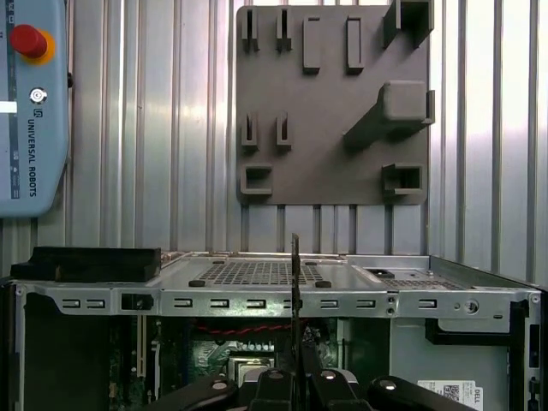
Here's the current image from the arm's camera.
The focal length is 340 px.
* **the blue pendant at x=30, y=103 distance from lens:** 0.342 m
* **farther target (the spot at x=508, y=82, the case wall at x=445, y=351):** the spot at x=508, y=82
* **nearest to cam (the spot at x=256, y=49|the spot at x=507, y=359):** the spot at x=507, y=359
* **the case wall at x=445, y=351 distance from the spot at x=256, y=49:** 0.328 m
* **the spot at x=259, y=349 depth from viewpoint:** 0.354 m
